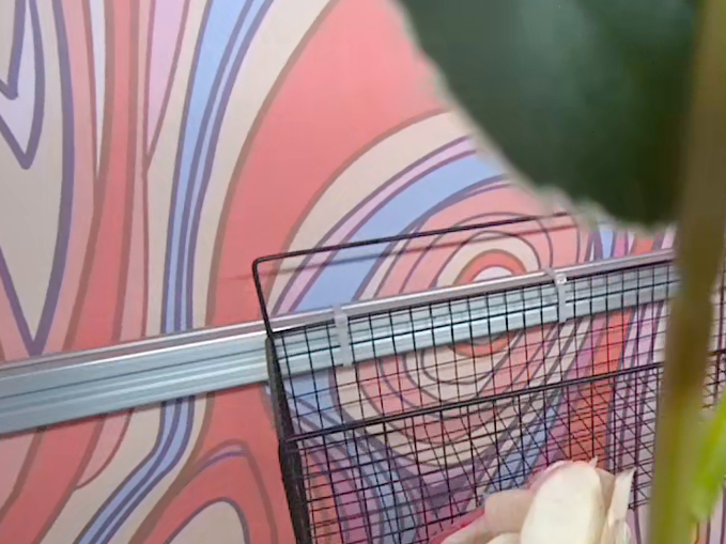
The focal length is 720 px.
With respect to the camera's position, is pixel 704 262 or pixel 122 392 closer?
pixel 704 262

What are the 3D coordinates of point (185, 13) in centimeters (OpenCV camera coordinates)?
(-9.1, -13.9, 49.5)

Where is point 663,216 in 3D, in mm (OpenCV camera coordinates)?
(32, -6, 73)

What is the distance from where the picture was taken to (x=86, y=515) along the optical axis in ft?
1.792

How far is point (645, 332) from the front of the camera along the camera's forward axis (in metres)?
0.570

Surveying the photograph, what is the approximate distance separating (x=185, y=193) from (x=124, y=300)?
2.82 inches

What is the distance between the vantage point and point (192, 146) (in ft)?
1.671

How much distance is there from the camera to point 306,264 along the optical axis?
1.737ft

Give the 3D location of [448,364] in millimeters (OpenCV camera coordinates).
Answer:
(66, 66, 555)

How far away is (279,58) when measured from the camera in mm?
505

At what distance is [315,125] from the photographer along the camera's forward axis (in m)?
0.514

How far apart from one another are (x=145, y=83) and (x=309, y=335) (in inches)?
6.42

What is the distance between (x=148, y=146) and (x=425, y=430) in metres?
0.251

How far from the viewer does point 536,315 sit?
1.674 ft

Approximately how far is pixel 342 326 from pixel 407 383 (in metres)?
0.083

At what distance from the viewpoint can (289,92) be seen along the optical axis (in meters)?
0.508

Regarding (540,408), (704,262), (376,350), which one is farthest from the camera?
(540,408)

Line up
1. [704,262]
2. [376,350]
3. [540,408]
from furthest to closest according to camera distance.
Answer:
1. [540,408]
2. [376,350]
3. [704,262]

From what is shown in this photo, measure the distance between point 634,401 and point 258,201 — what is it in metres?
0.327

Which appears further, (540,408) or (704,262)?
(540,408)

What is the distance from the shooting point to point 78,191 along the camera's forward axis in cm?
50.7

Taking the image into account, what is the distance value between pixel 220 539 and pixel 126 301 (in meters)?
0.168
